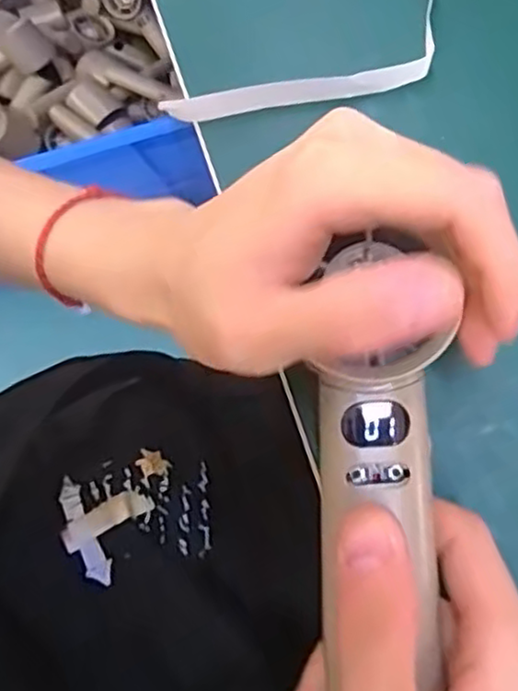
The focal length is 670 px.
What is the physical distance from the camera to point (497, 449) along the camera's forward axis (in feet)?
0.798

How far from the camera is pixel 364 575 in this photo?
0.625 feet

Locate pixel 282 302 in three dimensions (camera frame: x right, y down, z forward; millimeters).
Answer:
(7, -12, 171)

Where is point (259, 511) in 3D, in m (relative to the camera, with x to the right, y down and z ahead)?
(0.006, 0.080, 0.371)

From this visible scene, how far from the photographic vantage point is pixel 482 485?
0.799 feet

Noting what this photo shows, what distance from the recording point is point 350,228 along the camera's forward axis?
0.172 m

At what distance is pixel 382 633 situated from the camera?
0.183m

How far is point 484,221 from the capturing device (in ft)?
0.527

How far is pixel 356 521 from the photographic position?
0.644 feet

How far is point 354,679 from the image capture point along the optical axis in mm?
183

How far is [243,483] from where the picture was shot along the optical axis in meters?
0.373
